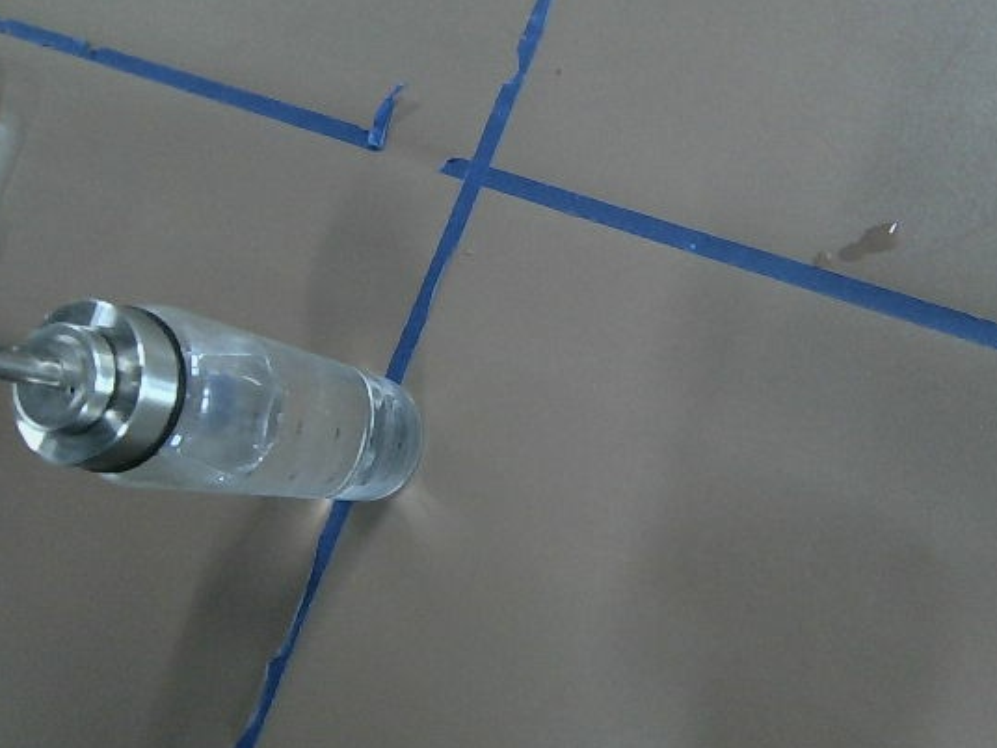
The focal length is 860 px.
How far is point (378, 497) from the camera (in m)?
0.399
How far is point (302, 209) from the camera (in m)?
0.437
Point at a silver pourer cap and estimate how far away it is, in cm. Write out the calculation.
Position in the image: (101, 402)
Edges: (96, 300), (96, 469)
Span in the image = 469 − 300 = 169 px
Physical span ≈ 5.1 cm
Depth = focal length × physical span ÷ span in the image = 860 × 5.1 ÷ 169 = 26.0 cm
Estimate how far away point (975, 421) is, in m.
0.336
